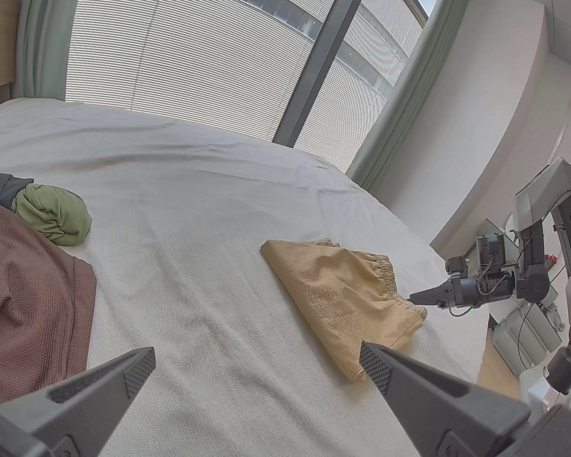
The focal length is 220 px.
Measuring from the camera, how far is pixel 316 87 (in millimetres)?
1311

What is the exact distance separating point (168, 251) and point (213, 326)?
131mm

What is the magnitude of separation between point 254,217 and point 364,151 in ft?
5.489

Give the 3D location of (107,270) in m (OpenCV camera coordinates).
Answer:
(-0.218, 0.051, 0.213)

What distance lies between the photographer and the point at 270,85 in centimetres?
127.1

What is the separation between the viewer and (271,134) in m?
1.501

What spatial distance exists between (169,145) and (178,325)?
23.19 inches

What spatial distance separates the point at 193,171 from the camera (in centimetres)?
52.0

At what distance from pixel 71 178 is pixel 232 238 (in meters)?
0.340

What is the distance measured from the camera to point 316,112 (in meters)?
1.471

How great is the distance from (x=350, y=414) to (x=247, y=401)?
0.134 metres

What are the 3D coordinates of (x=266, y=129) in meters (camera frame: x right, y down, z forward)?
(-0.118, -0.690, 1.458)

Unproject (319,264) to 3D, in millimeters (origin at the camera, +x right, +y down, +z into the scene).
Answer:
(58, 61, 374)

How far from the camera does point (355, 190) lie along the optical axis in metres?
1.221

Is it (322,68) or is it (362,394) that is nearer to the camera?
(362,394)

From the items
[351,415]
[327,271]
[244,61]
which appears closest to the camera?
[351,415]

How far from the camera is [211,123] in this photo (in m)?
1.213

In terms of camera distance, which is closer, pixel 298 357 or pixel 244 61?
pixel 298 357

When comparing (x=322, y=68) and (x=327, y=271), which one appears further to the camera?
(x=322, y=68)

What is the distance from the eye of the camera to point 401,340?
0.964 ft

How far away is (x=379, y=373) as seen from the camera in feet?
0.244

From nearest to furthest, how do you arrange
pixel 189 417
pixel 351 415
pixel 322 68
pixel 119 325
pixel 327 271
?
pixel 189 417
pixel 119 325
pixel 351 415
pixel 327 271
pixel 322 68

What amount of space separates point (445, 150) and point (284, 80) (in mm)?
1491
